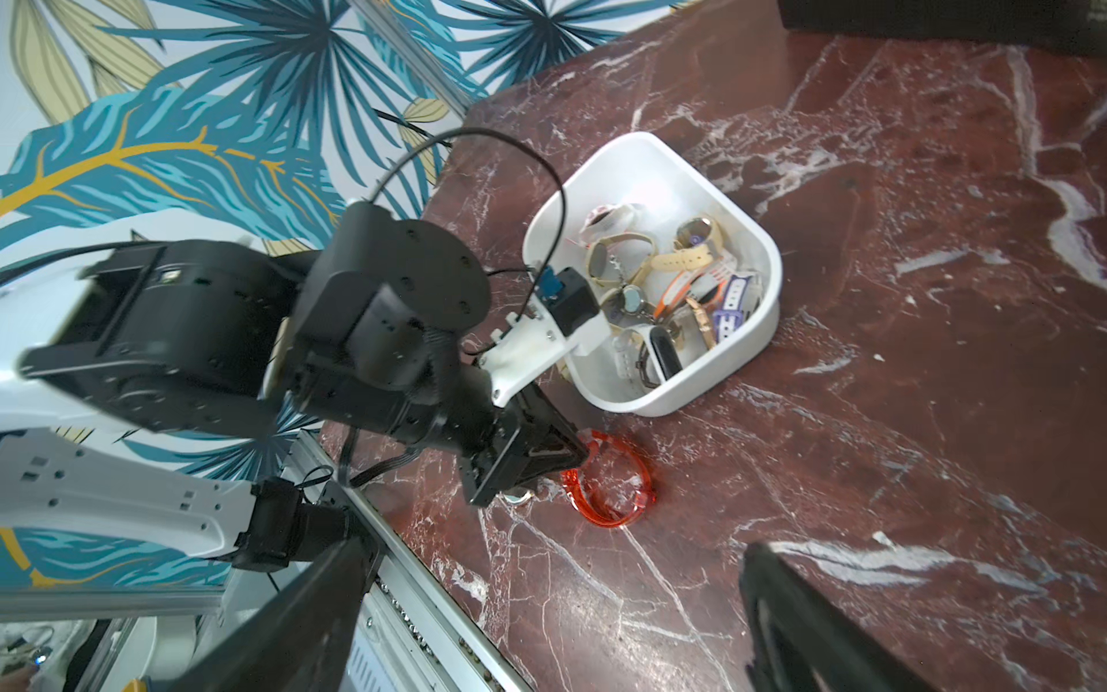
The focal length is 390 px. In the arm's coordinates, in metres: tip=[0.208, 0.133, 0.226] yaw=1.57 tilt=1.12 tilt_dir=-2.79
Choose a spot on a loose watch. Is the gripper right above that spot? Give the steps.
Loose watch: at (598, 517)
Going straight down, the gripper lands at: (746, 582)
Offset right in the picture: about -0.102 m
Offset up in the picture: about 0.044 m
Picture right, in the arm's axes = (cos(yaw), sin(yaw)) = (cos(1.57), sin(1.57)) = (0.001, 1.000)
Picture up, in the arm's axes = (-sin(yaw), cos(yaw)) = (-1.000, 0.001)
Move = offset right * picture right + offset up * picture up = -0.102 * (0.001, 1.000) + 0.044 * (-1.000, 0.001) = (-0.044, -0.102) m
New position = tip + move = (0.208, 0.133) + (-0.044, -0.102) = (0.164, 0.031) m
Length of the move = sqrt((-0.044)^2 + (-0.102)^2) = 0.111 m
Lined up (within 0.02 m)? 0.111 >= 0.02, so no
